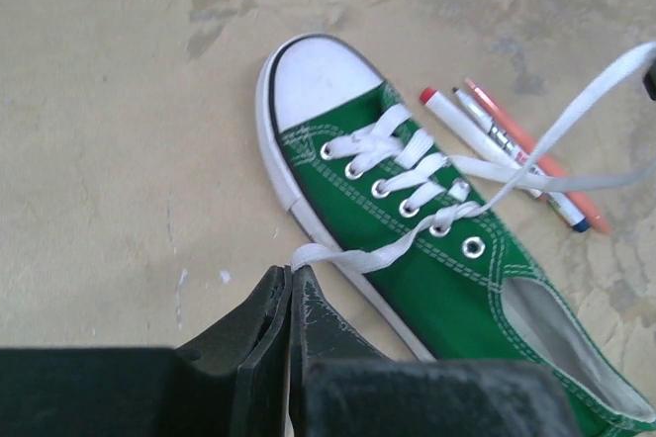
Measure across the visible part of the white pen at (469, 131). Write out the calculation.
Actual size ≈ 7.4 cm
Edges: (424, 90), (506, 165)
Size in pixels = √((506 − 424)² + (165 − 90)²) = 111 px
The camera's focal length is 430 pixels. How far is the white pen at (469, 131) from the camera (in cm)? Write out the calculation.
Distance = focal length × actual size ÷ size in pixels = 430 × 7.4 ÷ 111 = 28.7 cm
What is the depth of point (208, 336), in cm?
8.3
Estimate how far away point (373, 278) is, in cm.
21.4
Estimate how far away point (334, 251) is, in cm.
21.8
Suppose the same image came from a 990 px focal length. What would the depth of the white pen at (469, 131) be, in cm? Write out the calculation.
Distance = focal length × actual size ÷ size in pixels = 990 × 7.4 ÷ 111 = 66.0 cm
